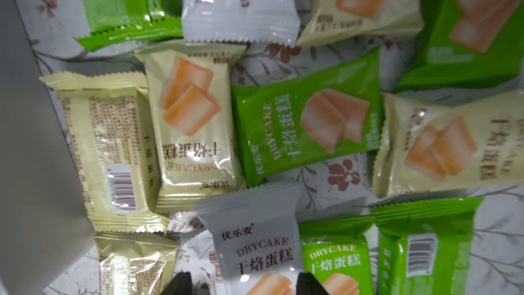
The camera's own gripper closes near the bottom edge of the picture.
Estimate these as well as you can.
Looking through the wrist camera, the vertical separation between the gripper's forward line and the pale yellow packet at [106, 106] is 0.07 metres up.
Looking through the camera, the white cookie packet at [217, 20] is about 0.09 metres away.
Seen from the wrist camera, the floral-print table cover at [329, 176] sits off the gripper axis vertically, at 0.03 metres up.
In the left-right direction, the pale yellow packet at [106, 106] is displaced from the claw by 0.07 metres to the left.
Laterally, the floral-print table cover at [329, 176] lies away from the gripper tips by 0.05 metres to the right.
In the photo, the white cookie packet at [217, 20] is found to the left of the gripper.
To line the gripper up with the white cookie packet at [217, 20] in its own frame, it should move 0.01 metres to the left and 0.10 metres up.
